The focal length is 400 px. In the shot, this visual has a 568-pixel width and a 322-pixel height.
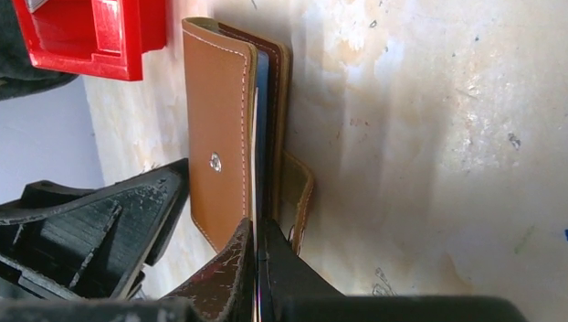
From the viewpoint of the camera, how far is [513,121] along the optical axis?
84mm

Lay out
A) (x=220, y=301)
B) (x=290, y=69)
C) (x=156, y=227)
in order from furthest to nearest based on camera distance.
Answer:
(x=156, y=227), (x=290, y=69), (x=220, y=301)

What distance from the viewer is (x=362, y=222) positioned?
13.1 centimetres

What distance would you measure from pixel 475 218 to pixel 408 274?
3.1cm

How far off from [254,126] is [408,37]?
6.0 cm

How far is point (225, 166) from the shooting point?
162 millimetres

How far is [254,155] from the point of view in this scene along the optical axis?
0.142 meters

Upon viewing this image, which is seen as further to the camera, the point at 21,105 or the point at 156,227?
the point at 21,105

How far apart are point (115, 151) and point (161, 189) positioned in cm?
35.5

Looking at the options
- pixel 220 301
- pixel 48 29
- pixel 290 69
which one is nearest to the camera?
pixel 220 301

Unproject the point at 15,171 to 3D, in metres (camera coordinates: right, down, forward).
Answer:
(-0.454, 0.018, 0.645)

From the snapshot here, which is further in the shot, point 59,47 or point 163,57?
point 163,57

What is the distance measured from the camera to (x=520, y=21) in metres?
0.079

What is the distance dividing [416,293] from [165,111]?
0.228 m

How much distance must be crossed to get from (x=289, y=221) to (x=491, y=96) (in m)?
0.093

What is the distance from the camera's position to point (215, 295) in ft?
0.251

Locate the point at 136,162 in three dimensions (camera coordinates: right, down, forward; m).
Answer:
(-0.159, 0.002, 0.418)

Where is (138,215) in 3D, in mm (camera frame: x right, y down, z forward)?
(-77, 29, 206)

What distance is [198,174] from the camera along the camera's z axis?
0.188 metres

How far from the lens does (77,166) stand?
69.3cm

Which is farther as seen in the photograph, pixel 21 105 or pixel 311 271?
pixel 21 105

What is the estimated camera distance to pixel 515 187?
0.283 feet

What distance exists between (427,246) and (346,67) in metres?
0.058
